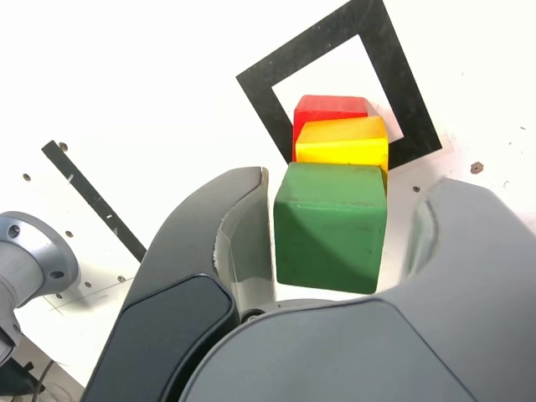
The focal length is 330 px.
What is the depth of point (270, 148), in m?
0.24
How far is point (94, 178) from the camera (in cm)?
28.9
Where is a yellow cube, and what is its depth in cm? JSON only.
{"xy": [345, 141], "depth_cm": 14.3}
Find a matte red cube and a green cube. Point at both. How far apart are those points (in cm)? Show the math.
Matte red cube: at (315, 108), depth ≈ 18.0 cm
Green cube: at (330, 207), depth ≈ 11.2 cm
Difference across the image ≈ 5.4 cm
Depth difference = 18.0 - 11.2 = 6.8 cm
Total distance = √(difference across the image² + depth difference²) = √(5.4² + 6.8²) = 8.7 cm
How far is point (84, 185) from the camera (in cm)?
29.5
